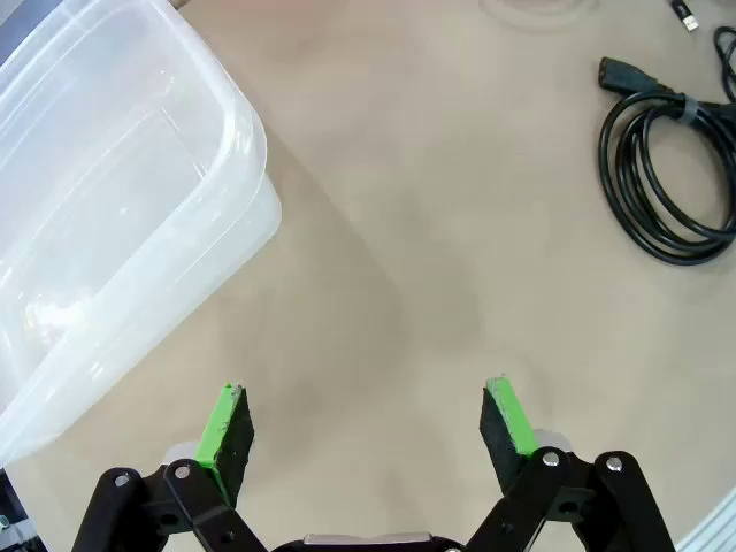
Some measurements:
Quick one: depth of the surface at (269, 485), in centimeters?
Roughly 24.0 cm from the viewpoint.
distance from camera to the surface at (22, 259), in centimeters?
About 26.8 cm.
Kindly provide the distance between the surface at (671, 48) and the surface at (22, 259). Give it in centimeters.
That's roughly 57.4 cm.
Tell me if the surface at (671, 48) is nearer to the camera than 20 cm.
no
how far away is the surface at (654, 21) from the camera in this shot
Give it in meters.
Roughly 0.242 m.
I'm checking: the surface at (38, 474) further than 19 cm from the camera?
yes
